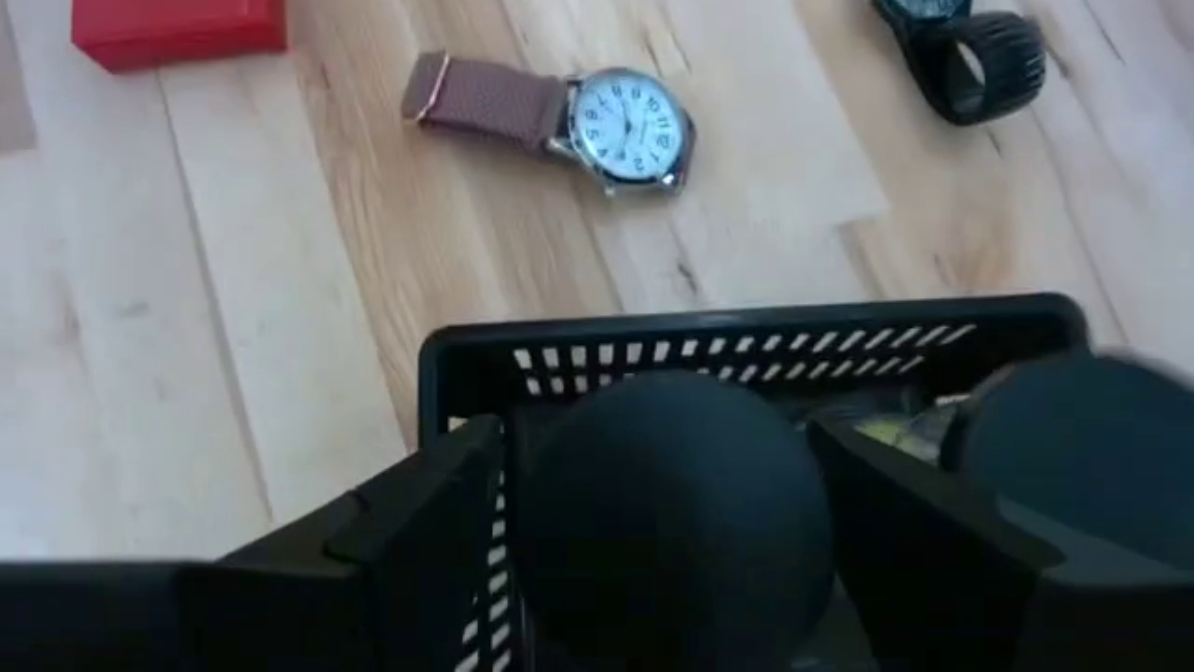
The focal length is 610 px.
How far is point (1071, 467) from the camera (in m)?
0.088
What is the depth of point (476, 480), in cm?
9.0
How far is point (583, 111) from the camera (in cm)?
18.8
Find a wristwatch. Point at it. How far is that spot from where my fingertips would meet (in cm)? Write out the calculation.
Where the fingertips would meet: pixel (656, 441), depth ≈ 10.9 cm
Wristwatch: pixel (603, 118), depth ≈ 18.8 cm
Ahead = object depth - fingertip depth = 18.8 - 10.9 = 7.9 cm
Right of the fingertips ≈ -0.9 cm
Down from the fingertips ≈ -8.7 cm
Straight-line distance = √(ahead² + right² + down²) = √(7.9² + (-0.9)² + (-8.7)²) = 11.8 cm
